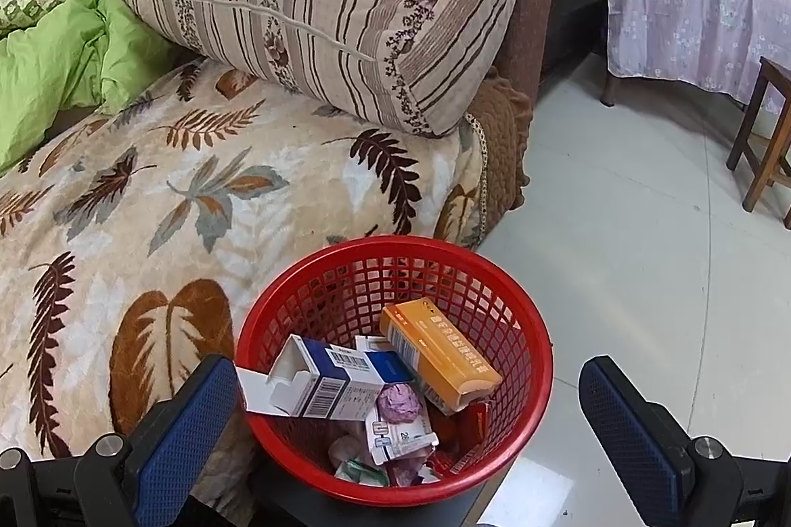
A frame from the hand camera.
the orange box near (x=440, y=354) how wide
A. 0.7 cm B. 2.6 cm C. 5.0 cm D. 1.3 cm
C.
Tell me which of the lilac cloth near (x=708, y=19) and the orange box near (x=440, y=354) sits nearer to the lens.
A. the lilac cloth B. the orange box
B.
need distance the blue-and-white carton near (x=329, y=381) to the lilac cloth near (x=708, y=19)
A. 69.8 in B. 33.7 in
A.
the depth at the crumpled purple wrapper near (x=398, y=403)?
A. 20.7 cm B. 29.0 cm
B.
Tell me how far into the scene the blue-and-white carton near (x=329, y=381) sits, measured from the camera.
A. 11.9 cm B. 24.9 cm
B.
